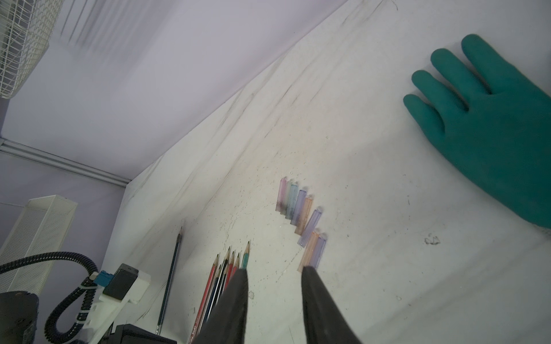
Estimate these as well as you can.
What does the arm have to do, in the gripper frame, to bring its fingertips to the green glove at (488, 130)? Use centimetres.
right 18.5 centimetres, up 4.1 centimetres and forward 10.0 centimetres
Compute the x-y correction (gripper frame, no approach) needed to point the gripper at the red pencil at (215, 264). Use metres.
left 0.099 metres and down 0.197 metres
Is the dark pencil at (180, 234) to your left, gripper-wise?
yep
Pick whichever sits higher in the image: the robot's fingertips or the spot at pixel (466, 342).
the robot's fingertips
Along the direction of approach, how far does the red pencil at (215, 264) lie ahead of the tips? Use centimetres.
16.2 centimetres
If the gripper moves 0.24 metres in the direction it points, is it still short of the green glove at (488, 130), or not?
nope
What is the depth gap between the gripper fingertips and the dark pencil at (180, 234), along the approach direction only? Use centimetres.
25.5 centimetres
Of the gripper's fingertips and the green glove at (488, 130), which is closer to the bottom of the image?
the gripper's fingertips
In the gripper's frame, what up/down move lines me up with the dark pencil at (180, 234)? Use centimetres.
down 22.5 centimetres
